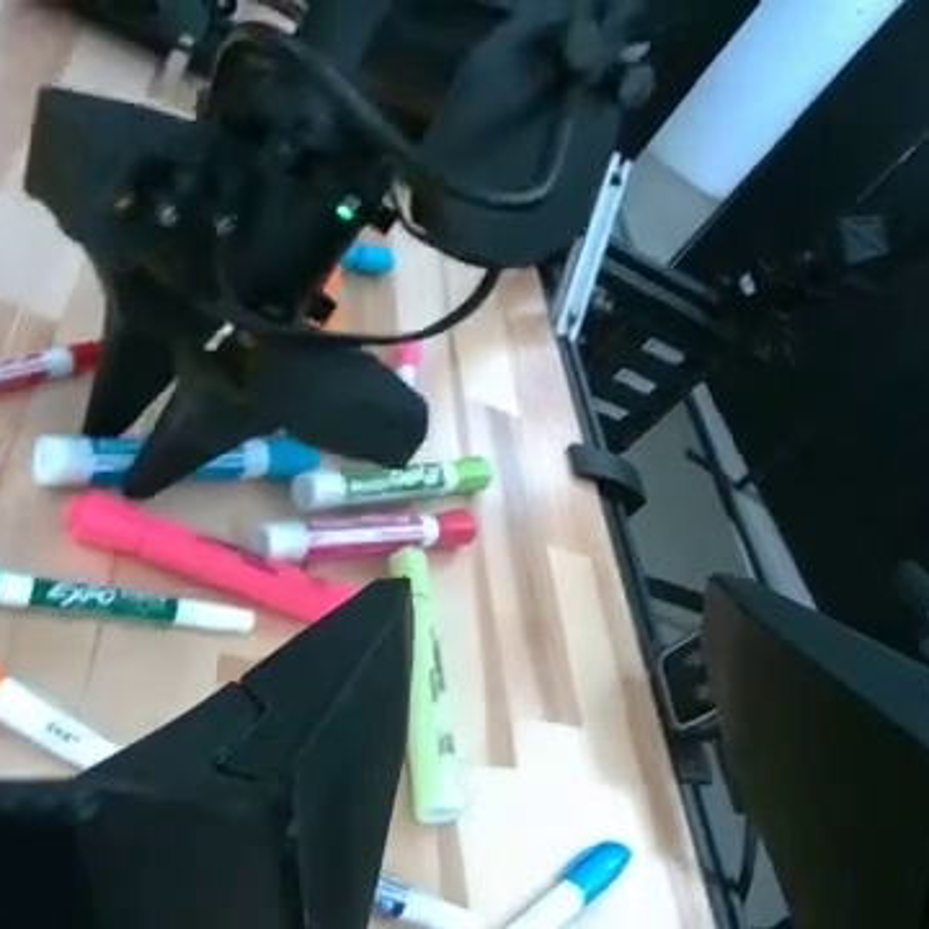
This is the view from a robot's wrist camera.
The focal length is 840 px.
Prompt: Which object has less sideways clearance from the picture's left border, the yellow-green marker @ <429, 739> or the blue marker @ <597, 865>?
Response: the yellow-green marker

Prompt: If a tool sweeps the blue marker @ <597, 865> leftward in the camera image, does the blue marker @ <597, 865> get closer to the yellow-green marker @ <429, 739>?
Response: yes

